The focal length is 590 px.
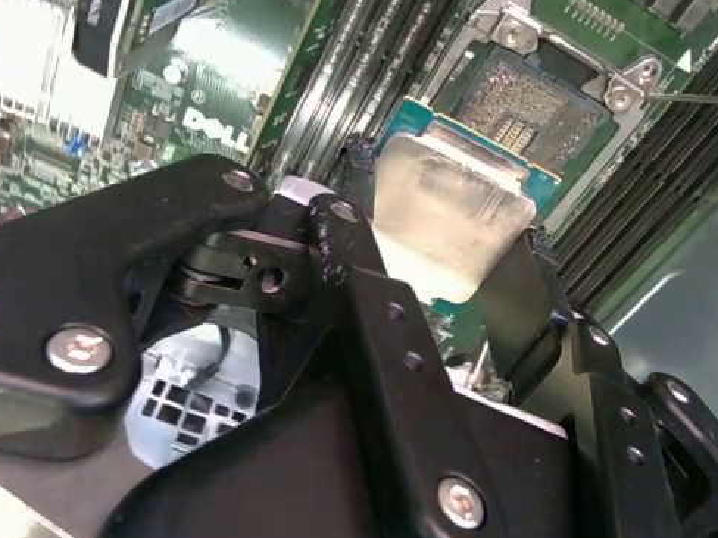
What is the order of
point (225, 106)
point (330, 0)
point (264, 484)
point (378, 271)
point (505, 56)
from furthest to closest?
1. point (225, 106)
2. point (505, 56)
3. point (330, 0)
4. point (378, 271)
5. point (264, 484)

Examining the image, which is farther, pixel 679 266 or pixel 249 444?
pixel 679 266

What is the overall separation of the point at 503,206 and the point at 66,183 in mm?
188

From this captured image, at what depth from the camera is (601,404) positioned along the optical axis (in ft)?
0.30

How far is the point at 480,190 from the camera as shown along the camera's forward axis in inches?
5.50

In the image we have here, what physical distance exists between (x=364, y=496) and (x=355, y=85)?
0.17 meters

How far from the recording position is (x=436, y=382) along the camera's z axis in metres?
0.08

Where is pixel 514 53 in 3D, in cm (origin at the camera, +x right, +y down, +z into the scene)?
(5.4, -7.5, 19.6)

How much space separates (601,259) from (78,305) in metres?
0.22

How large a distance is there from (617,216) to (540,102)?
0.06 m

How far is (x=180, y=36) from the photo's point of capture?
0.674 ft

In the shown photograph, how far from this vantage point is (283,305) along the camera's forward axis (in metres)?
0.11

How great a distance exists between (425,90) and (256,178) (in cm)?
11.7

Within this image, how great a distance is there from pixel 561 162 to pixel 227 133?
0.13m

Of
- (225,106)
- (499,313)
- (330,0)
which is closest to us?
(499,313)

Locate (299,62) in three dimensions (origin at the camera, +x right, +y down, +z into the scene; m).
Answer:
(-0.018, -0.065, 0.182)

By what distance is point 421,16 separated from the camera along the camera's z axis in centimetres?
19.3

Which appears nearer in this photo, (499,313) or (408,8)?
(499,313)

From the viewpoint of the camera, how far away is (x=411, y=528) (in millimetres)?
58

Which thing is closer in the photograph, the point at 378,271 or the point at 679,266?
the point at 378,271

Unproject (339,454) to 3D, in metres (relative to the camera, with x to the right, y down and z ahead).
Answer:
(-0.002, 0.022, 0.069)

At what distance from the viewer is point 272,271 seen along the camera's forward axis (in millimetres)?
109

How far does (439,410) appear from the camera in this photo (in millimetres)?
72
